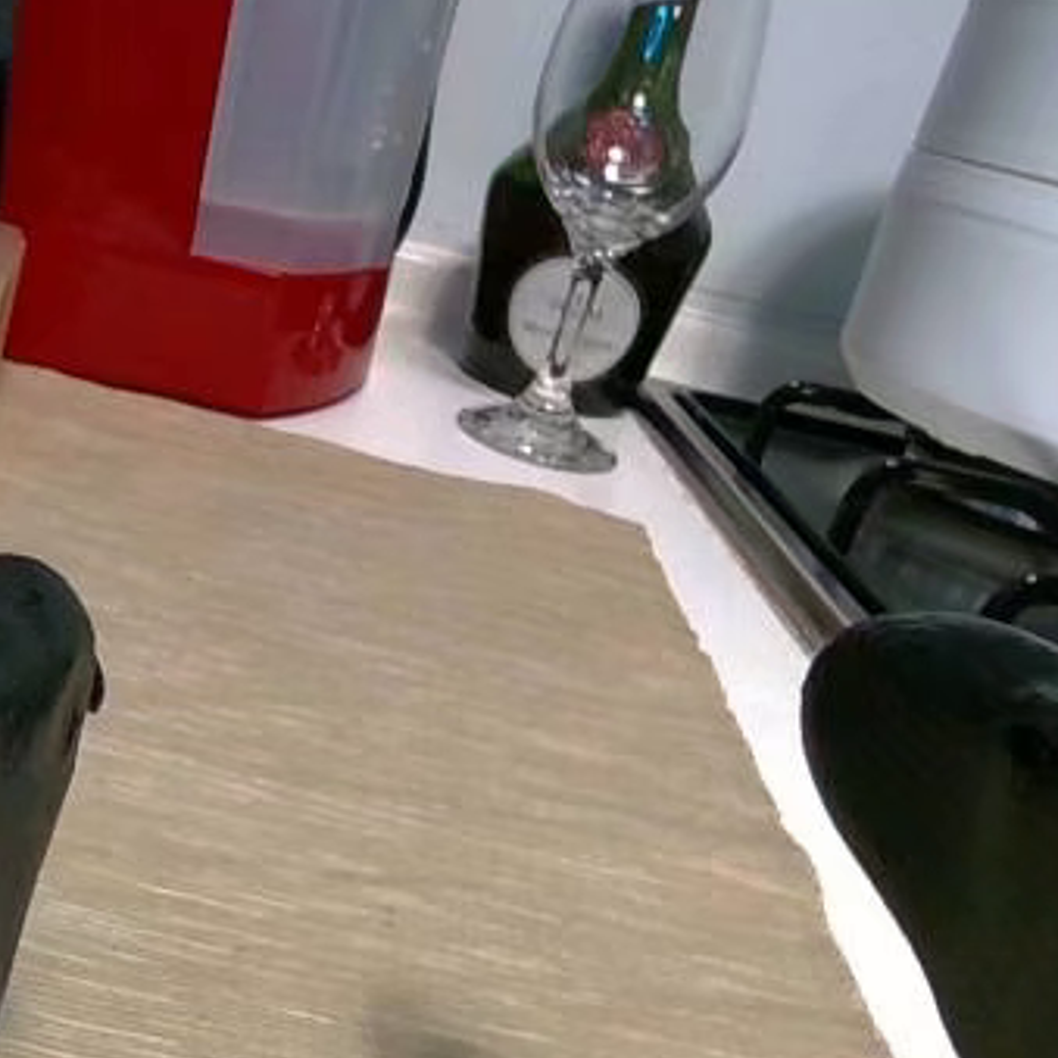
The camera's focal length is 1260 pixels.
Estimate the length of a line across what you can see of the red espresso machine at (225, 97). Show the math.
True size ≈ 14.7 cm
Endpoints: (9, 79), (426, 115)
Size in pixels = √((426 − 9)² + (115 − 79)²) = 419 px
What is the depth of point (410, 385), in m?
0.549
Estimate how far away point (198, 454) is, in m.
0.400
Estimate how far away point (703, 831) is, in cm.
26.2
